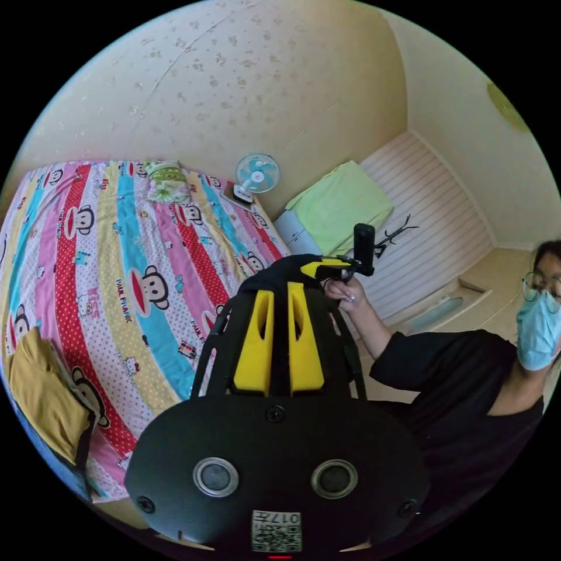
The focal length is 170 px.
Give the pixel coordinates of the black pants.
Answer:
(286,272)

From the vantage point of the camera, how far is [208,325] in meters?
0.61

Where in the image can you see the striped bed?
(117, 263)
